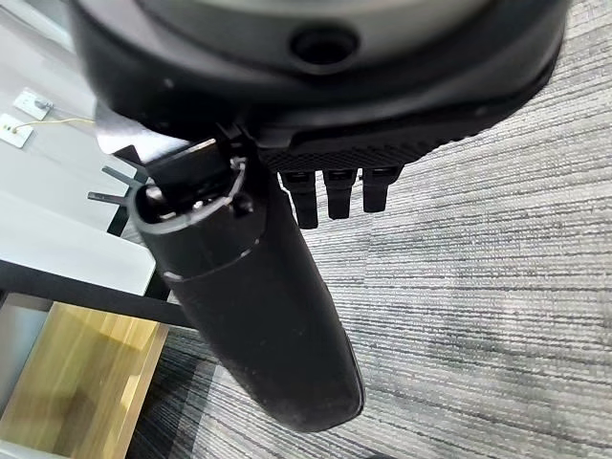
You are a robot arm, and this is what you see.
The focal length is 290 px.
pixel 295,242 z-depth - 3 in
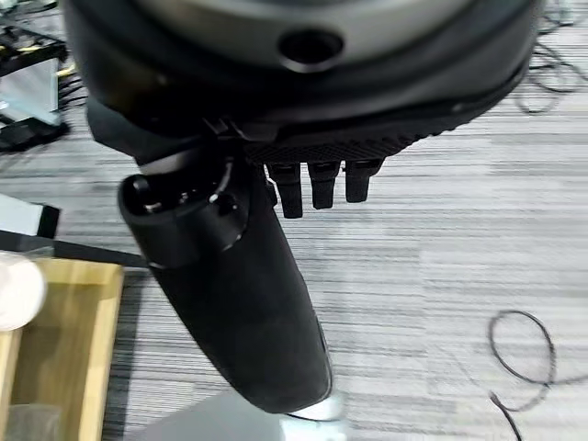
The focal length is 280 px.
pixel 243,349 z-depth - 3 in
